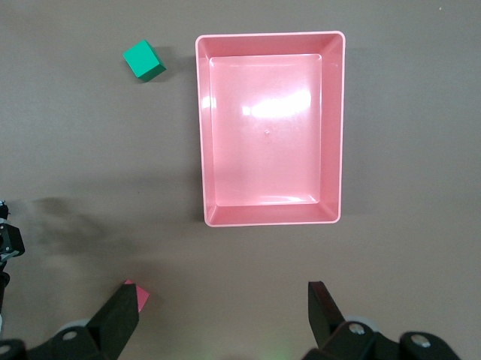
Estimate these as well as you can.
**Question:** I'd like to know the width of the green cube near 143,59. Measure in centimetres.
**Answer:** roughly 5.1 cm

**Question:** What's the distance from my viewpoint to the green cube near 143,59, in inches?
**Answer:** 20.2 in or so.

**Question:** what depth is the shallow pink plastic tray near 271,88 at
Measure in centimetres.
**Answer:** Somewhere near 56.8 cm.

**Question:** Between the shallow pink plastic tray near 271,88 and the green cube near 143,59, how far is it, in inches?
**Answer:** ~9.5 in

